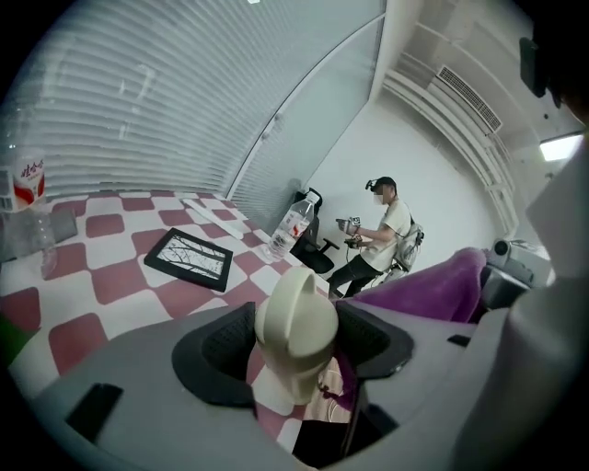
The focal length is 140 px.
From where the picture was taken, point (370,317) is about 0.076 m away.
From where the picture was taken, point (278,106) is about 0.489 m away.
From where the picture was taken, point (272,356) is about 0.082 m away.
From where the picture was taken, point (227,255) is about 0.305 m away.
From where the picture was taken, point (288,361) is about 0.079 m away.
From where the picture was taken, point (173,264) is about 0.197 m away.
